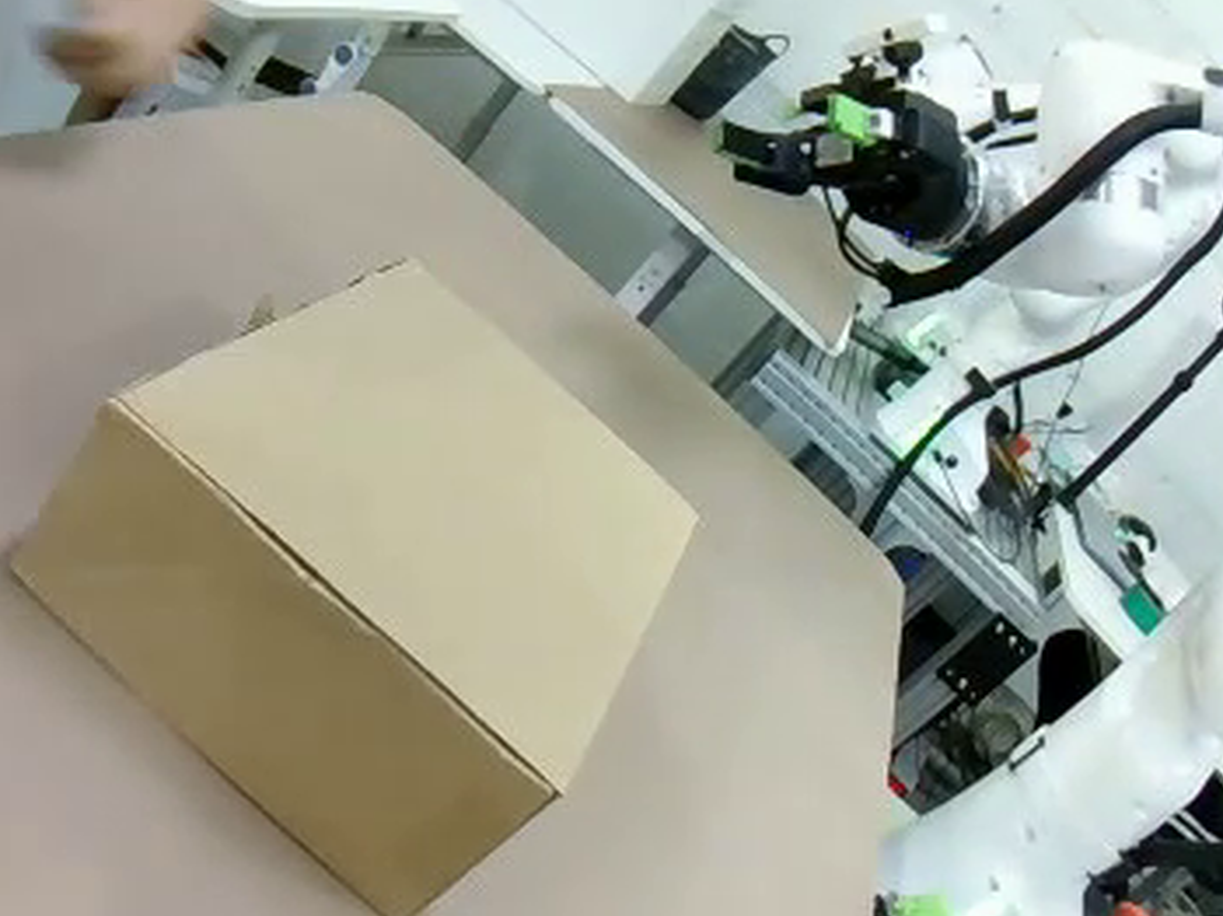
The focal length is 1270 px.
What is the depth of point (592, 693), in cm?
41.0
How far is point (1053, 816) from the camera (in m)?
0.791
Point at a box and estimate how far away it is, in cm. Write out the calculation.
Location: (347, 540)
Endpoints: (164, 375), (585, 754)
Size in pixels = sqrt((585 - 164)^2 + (754 - 375)^2) = 566 px
True size: about 17.5 cm
Distance from the camera = focal length * true size / size in pixels = 1270 * 17.5 / 566 = 39.3 cm
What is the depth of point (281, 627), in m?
0.370
